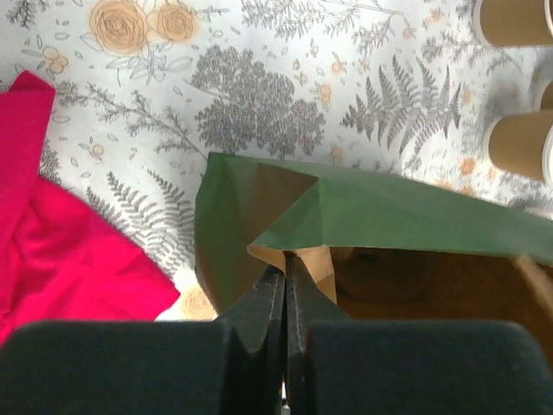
Operator: Find which of the spot at (438, 71) and the spot at (326, 22) lies farther from the camera.
Robot: the spot at (438, 71)
Operator: Is the spot at (536, 15) in excess of 80 cm from the lens? (Y/N)
Robot: N
Operator: depth from camera for the spot at (377, 7)
Report lengths in cm. A rough figure will do.
Robot: approx. 37 cm
Operator: How far from the camera would you say the spot at (283, 79) is (cm)? A rough figure will do.
Robot: approx. 35 cm
Operator: How far apart, point to point, are the spot at (438, 71) and the spot at (536, 15) (cm)? A rough figure will do.
Robot: approx. 10 cm
Operator: Check: the spot at (371, 106) nearer than 80 cm to camera? (Y/N)
Robot: Y
Operator: Tell me the distance between the camera and the spot at (222, 138). Report lengths in cm. A rough figure will do.
Robot: approx. 34 cm
